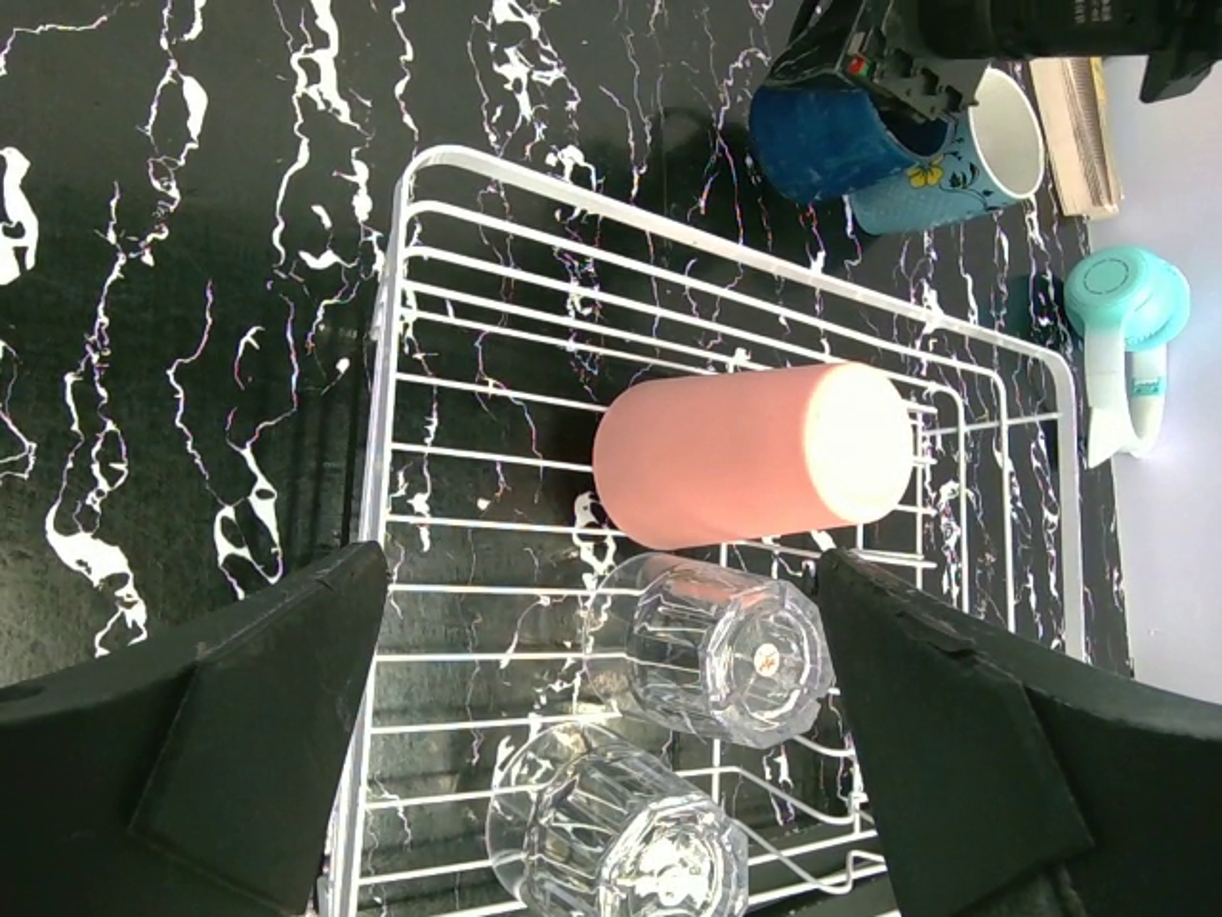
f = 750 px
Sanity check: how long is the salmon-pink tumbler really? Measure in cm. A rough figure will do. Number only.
15
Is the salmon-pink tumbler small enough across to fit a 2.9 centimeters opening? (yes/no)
No
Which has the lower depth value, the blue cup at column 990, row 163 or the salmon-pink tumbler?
salmon-pink tumbler
